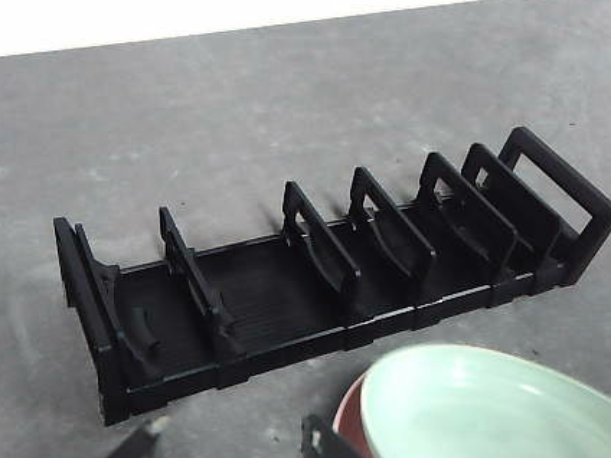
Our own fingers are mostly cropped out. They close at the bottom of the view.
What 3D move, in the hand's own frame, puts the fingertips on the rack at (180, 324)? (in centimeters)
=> 4.0 to the left, 12.4 down, 32.8 forward
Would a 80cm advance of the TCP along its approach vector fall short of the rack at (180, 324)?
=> No
